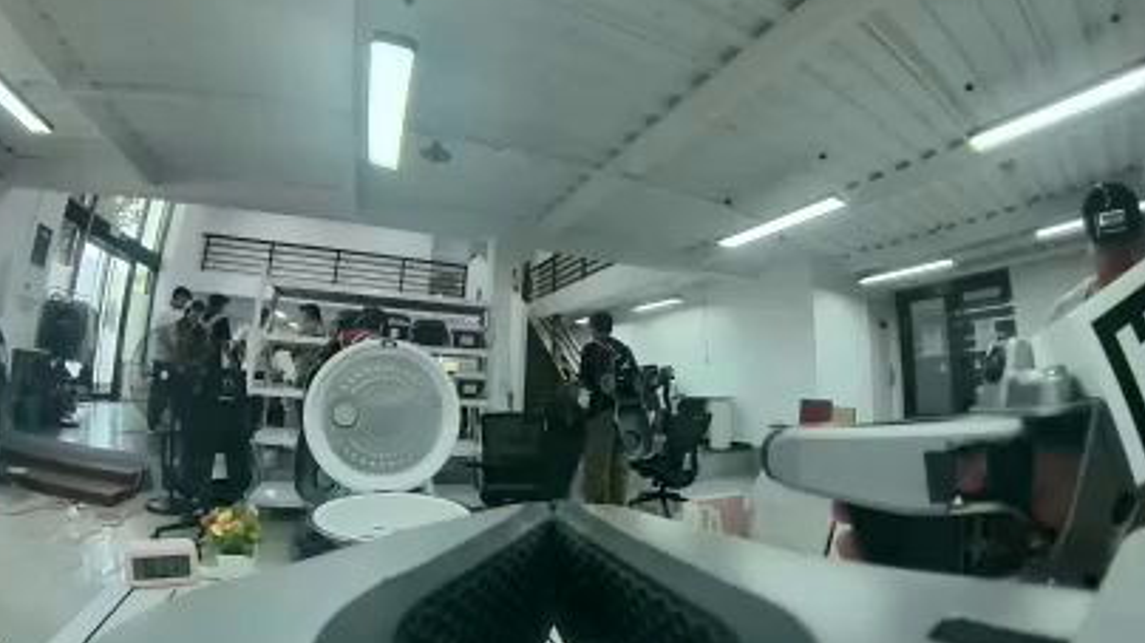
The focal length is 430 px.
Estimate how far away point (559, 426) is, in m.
2.146
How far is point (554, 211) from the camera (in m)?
4.251
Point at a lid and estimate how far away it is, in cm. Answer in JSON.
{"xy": [381, 409], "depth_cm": 71.9}
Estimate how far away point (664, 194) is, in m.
3.736
